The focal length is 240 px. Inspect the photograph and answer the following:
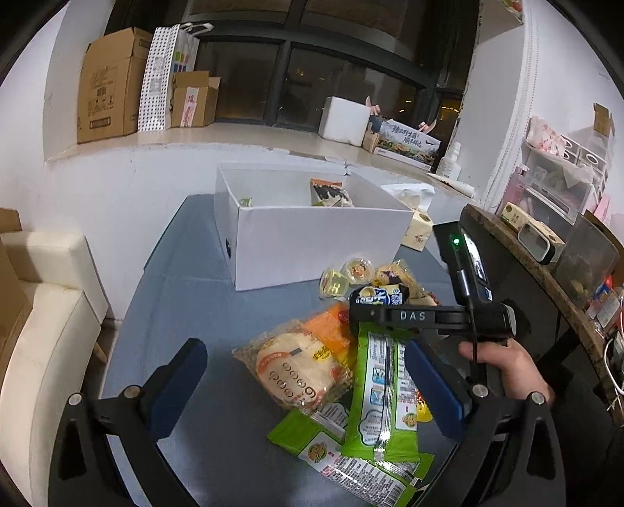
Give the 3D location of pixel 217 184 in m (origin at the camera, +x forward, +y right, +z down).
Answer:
(0.365, -0.150, -0.143)

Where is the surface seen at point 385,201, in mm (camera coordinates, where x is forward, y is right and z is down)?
(416, 145, -127)

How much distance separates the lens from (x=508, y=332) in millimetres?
134

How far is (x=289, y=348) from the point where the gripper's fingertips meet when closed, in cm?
9.4

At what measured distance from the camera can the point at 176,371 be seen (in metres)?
0.076

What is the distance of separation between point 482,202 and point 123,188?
112.9cm

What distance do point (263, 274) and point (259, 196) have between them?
0.668 feet

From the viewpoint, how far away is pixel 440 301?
384 mm

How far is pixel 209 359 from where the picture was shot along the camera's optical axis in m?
0.220

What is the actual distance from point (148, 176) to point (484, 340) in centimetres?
68.6

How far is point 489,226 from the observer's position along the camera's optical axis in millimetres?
571

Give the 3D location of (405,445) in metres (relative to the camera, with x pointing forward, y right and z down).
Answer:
(0.153, 0.085, 0.151)

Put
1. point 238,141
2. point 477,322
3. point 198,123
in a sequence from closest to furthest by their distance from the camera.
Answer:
point 477,322 < point 238,141 < point 198,123

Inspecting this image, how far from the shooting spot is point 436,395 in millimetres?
73

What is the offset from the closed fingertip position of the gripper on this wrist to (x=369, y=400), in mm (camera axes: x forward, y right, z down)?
(53, 55, 79)

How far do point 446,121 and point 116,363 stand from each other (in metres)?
1.354

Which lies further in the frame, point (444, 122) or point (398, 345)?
point (444, 122)

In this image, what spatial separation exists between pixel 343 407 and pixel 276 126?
1049 millimetres

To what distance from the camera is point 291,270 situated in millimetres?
323

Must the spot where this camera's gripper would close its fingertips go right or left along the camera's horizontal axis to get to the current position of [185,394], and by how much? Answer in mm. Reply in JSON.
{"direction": "left", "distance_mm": 49}

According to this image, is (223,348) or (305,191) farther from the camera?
(305,191)

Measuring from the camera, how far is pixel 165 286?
281 millimetres

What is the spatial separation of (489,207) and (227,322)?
930 millimetres

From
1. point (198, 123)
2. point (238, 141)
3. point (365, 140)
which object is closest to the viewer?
point (238, 141)

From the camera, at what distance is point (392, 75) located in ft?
2.647

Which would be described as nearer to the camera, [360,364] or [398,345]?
[360,364]

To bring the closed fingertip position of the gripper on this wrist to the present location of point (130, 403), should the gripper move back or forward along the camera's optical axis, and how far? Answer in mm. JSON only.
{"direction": "back", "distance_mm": 76}
